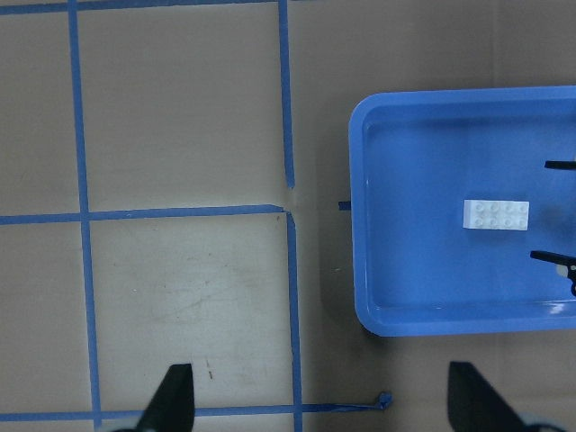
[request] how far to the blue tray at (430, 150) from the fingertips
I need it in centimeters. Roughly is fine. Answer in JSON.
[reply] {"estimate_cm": 38}
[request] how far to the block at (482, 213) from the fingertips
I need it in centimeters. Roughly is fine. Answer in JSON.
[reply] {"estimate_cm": 37}
